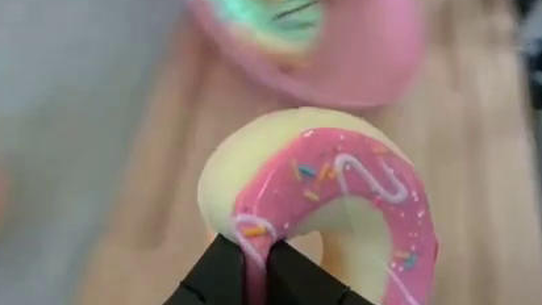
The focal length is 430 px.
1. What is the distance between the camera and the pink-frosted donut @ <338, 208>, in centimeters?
11.7
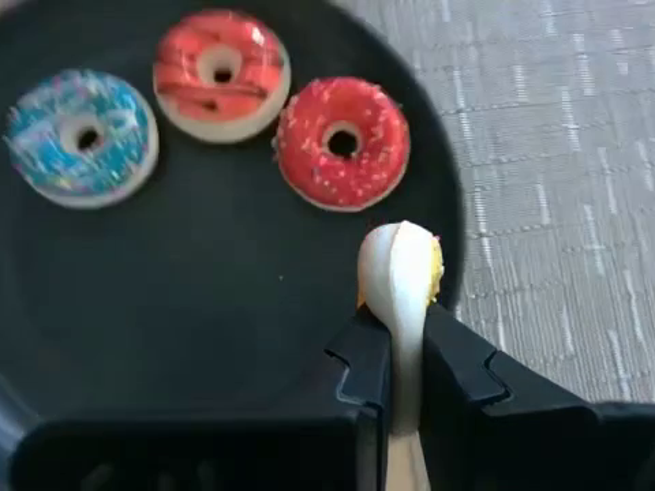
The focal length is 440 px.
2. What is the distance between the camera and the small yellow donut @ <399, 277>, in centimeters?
9.2
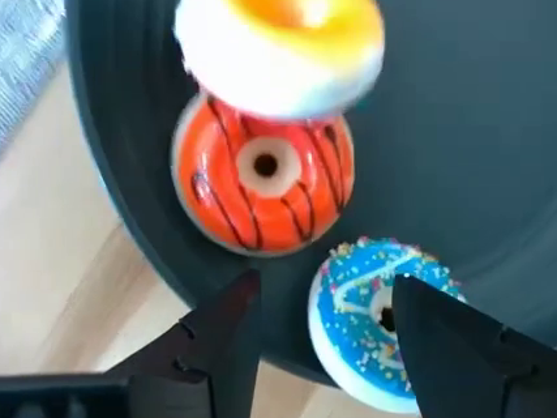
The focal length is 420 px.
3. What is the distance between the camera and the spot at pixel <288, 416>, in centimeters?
18.0
